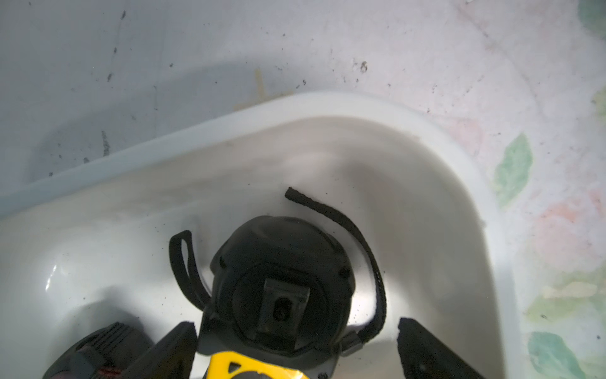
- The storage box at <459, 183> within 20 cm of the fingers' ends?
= yes
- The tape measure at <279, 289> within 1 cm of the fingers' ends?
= no
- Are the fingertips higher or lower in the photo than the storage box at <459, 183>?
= lower
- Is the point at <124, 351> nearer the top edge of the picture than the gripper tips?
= no
